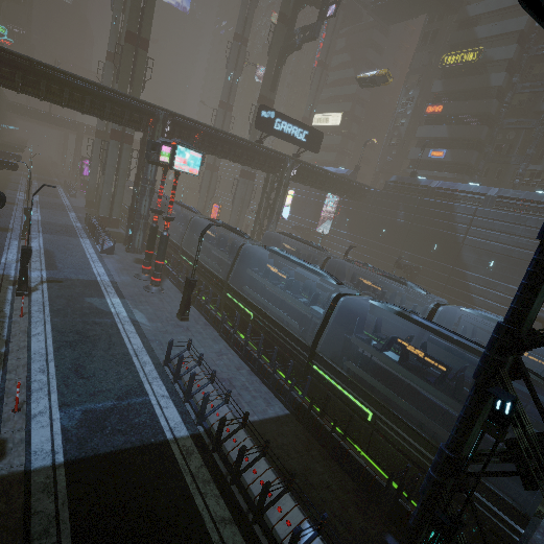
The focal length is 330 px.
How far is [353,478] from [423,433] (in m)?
2.63

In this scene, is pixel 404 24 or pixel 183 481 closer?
pixel 183 481

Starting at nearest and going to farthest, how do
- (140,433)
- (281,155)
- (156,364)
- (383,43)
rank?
(140,433) → (156,364) → (281,155) → (383,43)

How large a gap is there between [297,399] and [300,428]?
1047 millimetres

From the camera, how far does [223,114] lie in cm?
4974

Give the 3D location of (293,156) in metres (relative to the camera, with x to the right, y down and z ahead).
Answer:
(2.11, -11.51, 33.36)

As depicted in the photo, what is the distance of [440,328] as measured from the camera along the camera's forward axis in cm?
1165

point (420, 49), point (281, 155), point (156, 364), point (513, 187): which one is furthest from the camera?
point (420, 49)

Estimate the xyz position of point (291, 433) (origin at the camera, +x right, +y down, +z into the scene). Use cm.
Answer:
(70, 586, 1209)

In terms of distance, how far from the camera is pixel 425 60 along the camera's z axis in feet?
166

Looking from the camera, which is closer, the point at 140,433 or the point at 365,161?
the point at 140,433

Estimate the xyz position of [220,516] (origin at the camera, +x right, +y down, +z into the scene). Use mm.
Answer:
(-1300, 6140, 8306)

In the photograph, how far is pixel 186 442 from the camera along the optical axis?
10.3 metres

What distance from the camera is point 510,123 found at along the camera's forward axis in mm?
42594

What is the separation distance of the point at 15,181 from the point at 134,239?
119ft

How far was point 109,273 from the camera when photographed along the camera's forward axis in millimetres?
22712

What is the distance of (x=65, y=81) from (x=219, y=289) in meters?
17.5

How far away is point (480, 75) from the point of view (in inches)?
1682

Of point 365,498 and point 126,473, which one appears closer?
point 126,473

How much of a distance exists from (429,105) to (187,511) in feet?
179

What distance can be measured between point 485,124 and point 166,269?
42.5 meters

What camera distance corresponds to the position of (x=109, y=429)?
32.4 feet

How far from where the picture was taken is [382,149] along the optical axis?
5658cm
